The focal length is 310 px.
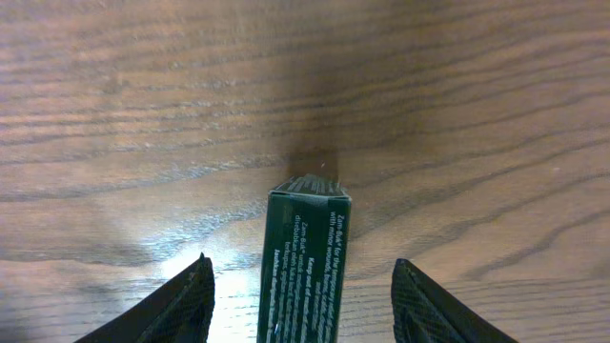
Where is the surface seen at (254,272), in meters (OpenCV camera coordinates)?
(-0.024, 0.051, 0.153)

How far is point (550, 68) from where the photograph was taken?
15.2 centimetres

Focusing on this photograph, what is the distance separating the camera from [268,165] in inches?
5.97

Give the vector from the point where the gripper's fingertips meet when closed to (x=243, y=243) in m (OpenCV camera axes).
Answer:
(-0.029, 0.001, 0.058)

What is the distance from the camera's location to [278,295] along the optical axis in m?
0.087

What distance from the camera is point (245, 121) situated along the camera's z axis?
151 millimetres

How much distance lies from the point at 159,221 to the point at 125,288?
38 mm

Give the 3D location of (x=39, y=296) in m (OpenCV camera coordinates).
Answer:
(-0.131, 0.063, 0.152)

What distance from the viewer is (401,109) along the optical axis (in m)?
0.151

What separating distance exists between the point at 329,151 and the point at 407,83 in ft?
0.167

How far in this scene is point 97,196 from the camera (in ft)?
0.496

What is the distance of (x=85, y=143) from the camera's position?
15.0 centimetres

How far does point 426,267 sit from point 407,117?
0.075 meters

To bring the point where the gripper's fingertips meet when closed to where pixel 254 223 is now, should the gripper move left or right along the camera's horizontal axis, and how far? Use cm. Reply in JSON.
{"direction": "left", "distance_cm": 2.3}

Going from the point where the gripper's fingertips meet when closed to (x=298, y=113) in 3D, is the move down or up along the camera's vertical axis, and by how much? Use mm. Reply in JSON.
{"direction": "up", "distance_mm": 62}

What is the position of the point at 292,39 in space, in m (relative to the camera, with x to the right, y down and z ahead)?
(-0.005, -0.063, 0.150)

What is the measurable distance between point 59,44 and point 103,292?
124mm

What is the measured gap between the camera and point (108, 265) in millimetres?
152

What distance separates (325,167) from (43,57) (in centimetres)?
14.7

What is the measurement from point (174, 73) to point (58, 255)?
0.107 meters

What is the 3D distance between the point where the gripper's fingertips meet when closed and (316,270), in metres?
0.012

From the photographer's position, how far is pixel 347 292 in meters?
0.154
